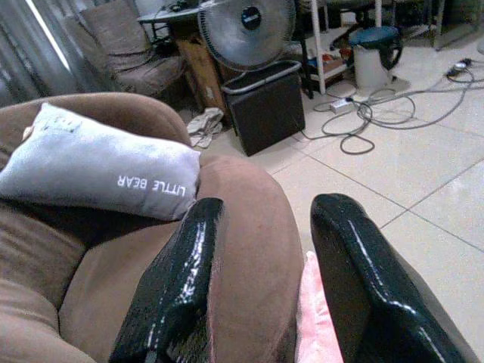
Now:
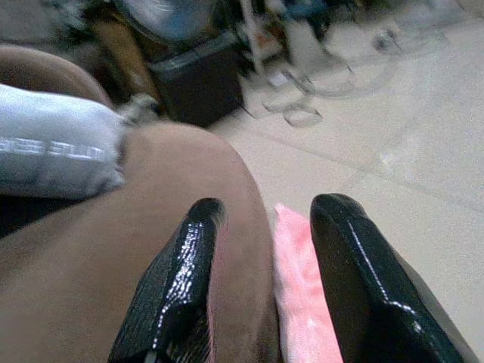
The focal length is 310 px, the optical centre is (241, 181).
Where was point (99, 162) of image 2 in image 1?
[183, 198]
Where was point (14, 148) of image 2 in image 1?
[131, 184]
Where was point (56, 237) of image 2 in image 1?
[150, 248]
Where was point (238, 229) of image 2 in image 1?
[275, 266]
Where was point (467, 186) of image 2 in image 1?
out of view
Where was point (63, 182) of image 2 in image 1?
[157, 209]
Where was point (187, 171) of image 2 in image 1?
[244, 211]
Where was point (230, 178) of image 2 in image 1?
[276, 221]
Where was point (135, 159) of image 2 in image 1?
[207, 192]
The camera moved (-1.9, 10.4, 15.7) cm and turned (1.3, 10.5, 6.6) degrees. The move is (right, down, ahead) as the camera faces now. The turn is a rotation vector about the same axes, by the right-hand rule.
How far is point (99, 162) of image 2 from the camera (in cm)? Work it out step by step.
Same point in image 1: (183, 198)
Lens distortion: small
Without the rotation = (183, 198) rotated by (-1.3, -10.5, -6.6) degrees = (124, 216)
Disparity in y = 216 - 162 = 54 px
Pixels from centre = 216 - 181 = 35 px
Depth = (focal length * move down - pixels from centre * move ahead) / disparity = (310 * 10.4 - 35 * 15.7) / 54 = (3224 - 549.5) / 54 = 2674.5 / 54 = 49.5 cm
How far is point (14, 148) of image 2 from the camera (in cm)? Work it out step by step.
Same point in image 1: (131, 184)
Lens distortion: small
Without the rotation = (131, 184) rotated by (-1.3, -10.5, -6.6) degrees = (63, 209)
Disparity in y = 209 - 148 = 61 px
Pixels from centre = 209 - 181 = 28 px
Depth = (focal length * move down - pixels from centre * move ahead) / disparity = (310 * 10.4 - 28 * 15.7) / 61 = (3224 - 439.6) / 61 = 2784.4 / 61 = 45.6 cm
